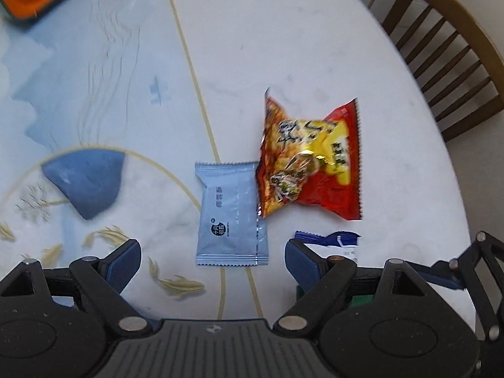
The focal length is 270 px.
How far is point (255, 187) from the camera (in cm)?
22.2
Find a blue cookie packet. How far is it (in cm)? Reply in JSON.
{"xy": [231, 232], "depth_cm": 21.8}
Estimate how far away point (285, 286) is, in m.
0.220
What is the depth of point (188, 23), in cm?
30.1
